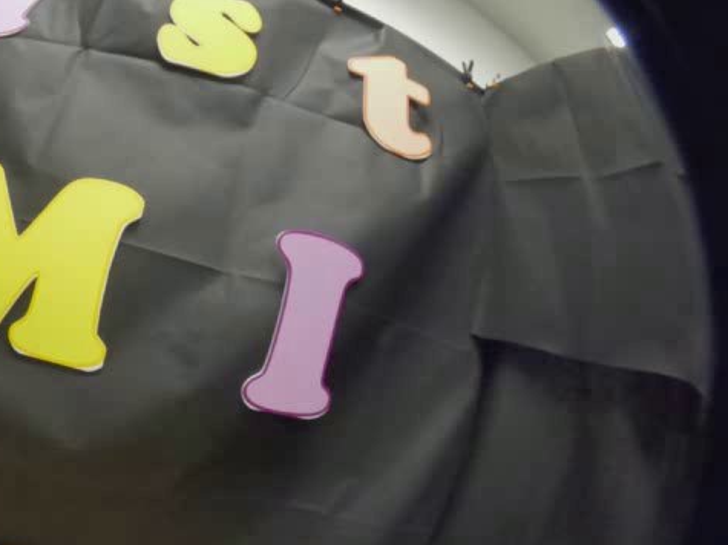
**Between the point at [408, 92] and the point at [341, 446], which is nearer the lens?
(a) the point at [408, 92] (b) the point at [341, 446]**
b

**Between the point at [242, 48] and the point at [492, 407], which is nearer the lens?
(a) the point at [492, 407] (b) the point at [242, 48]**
b

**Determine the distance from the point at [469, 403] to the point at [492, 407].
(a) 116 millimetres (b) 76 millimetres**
b

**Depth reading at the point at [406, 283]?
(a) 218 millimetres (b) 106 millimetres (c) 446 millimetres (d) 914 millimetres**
d

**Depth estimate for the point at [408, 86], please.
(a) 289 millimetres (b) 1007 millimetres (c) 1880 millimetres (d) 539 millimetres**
b

